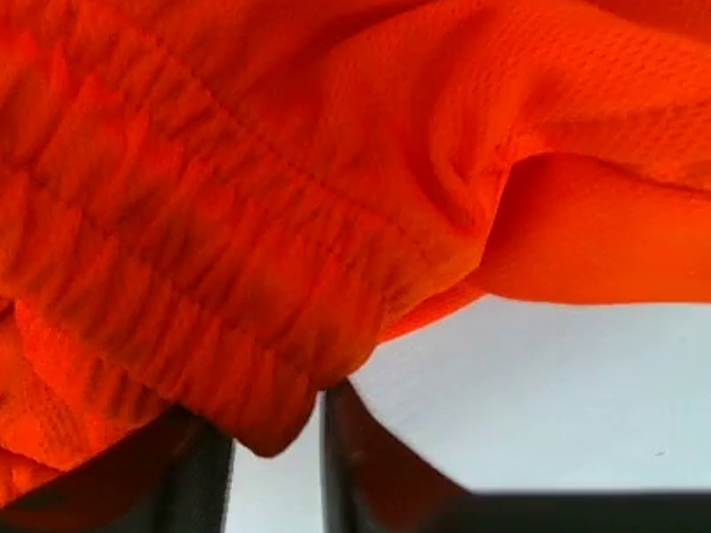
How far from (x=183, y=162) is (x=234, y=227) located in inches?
0.57

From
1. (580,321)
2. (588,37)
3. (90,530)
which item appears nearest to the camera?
(90,530)

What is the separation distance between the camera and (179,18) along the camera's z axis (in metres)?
0.119

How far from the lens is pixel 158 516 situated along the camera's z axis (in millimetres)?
76

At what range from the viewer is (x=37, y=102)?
11.0cm

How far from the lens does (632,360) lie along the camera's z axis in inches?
9.17

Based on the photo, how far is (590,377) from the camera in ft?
0.761

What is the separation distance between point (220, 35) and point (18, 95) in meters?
0.036

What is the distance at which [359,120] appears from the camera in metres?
0.133

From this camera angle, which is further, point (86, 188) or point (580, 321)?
point (580, 321)

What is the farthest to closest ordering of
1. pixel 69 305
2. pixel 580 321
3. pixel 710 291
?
pixel 580 321, pixel 710 291, pixel 69 305

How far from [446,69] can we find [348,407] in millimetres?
67

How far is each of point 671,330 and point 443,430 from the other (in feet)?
0.266

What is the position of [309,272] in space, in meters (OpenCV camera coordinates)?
(-0.009, 0.001, 0.129)

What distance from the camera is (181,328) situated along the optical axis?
0.119 m

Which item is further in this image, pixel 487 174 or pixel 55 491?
pixel 487 174

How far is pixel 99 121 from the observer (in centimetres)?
11.4

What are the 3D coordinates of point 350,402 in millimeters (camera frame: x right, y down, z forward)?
(-1, 23, 115)

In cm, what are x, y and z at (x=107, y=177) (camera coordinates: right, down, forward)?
(-4.2, -1.5, 11.5)

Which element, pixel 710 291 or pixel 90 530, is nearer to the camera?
pixel 90 530

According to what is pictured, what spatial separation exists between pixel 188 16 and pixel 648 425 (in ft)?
0.701

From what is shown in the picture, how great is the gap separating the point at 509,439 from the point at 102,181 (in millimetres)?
171

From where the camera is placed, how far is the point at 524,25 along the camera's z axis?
134 mm
